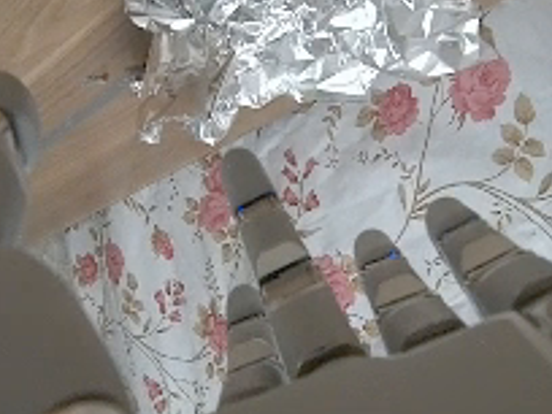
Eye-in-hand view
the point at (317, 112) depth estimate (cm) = 69.9
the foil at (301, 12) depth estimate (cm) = 34.1
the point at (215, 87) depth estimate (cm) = 26.8
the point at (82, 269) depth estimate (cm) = 99.2
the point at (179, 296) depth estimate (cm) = 86.1
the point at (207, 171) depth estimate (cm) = 81.3
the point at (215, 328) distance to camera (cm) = 83.0
